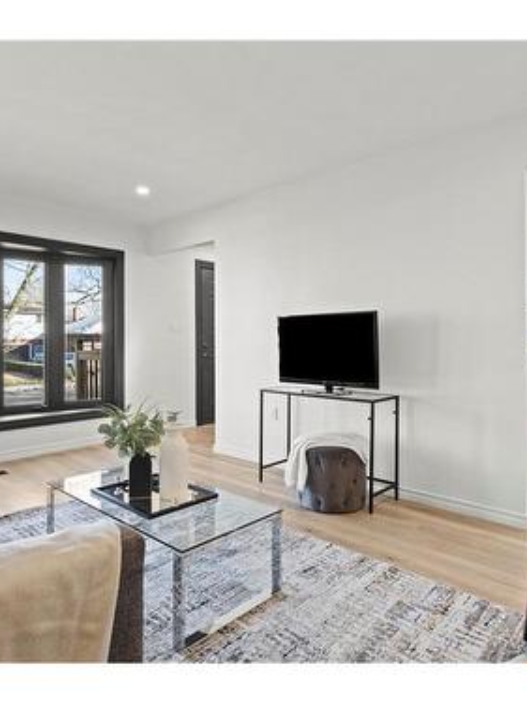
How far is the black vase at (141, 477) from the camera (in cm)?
217.2
